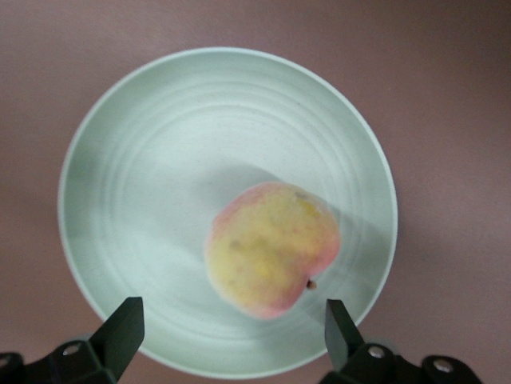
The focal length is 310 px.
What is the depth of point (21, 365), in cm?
10.3
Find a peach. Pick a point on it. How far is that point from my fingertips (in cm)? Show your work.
Where the fingertips would meet: at (237, 306), depth: about 16.4 cm
Peach: at (271, 250), depth: about 16.8 cm
Ahead = object depth - fingertip depth = 16.8 - 16.4 = 0.4 cm
Right of the fingertips: about 1.8 cm
Down from the fingertips: about -2.9 cm
Total distance = sqrt(ahead^2 + right^2 + down^2) = sqrt(0.4^2 + 1.8^2 + (-2.9)^2) = 3.4 cm
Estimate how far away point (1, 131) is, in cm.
23.4
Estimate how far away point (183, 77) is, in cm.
20.3
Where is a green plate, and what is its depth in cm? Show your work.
Location: (143, 160)
Edge pixels: (98, 102), (359, 323)
Size in the image = sqrt((359 - 98)^2 + (323 - 102)^2) = 342 px
Actual size: about 23.2 cm
Distance = focal length * actual size / size in the image = 310 * 23.2 / 342 = 21.0 cm
